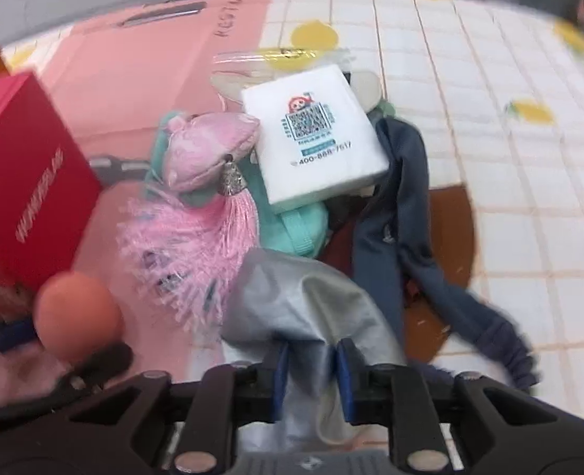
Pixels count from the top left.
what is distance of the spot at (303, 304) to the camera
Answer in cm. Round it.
13 cm
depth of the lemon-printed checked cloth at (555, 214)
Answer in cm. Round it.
23 cm
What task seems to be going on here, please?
Possibly picking up or sorting items from a pile.
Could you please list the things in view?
Red box, white packet, pink tassel, silvery item, dark blue strap, orange ball-like object, checked cloth, black gripper.
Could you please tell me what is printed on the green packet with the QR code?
The packet is actually white; it shows a phone number.
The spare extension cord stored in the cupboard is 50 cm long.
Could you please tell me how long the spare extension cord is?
It is 50 cm long.
